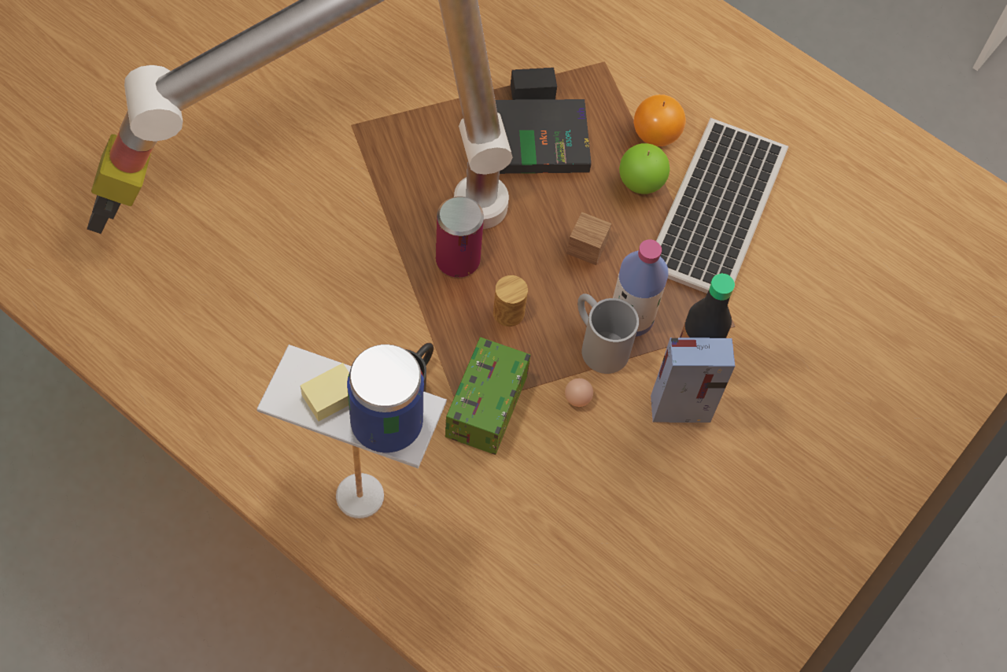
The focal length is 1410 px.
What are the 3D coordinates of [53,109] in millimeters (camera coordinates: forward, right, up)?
(2172, -694, 349)

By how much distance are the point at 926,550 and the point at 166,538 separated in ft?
5.99

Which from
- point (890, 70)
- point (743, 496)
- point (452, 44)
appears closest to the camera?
point (452, 44)

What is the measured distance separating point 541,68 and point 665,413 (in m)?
0.61

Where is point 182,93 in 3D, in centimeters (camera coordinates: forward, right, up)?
(168.3, -38.3, 29.0)

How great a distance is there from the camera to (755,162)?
2178 mm

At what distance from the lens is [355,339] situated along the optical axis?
201.0 centimetres

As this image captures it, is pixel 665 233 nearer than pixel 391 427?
No

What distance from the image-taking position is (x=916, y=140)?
2.24 metres

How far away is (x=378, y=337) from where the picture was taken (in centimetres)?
201.4

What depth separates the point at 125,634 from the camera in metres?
2.71

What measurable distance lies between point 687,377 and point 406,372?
47.2 cm

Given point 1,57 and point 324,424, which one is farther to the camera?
point 1,57

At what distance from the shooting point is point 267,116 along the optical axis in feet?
7.18

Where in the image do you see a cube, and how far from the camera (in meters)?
[588, 238], 2.057 meters

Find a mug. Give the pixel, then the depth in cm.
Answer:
[610,326], 201.8 cm

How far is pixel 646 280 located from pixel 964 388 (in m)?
0.51

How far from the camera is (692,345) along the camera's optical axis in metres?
1.84

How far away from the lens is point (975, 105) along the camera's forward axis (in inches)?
136.05
